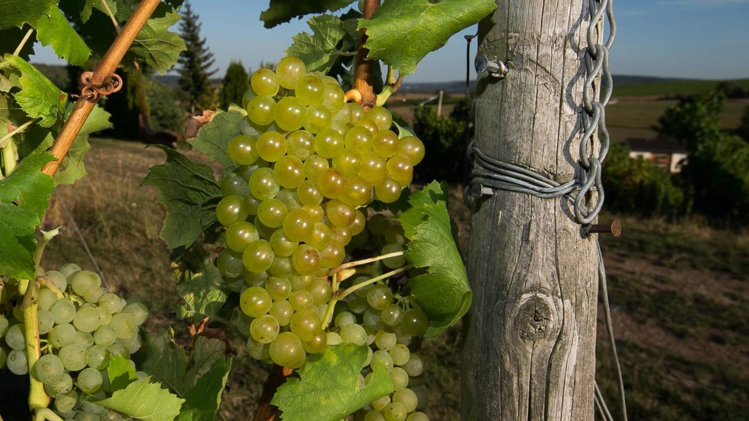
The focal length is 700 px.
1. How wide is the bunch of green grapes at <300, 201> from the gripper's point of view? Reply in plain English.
The bunch of green grapes at <300, 201>: about 0.087m.
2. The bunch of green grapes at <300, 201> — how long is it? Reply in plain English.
I'd say 0.142m.
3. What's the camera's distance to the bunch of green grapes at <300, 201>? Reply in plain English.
About 0.350m from the camera.
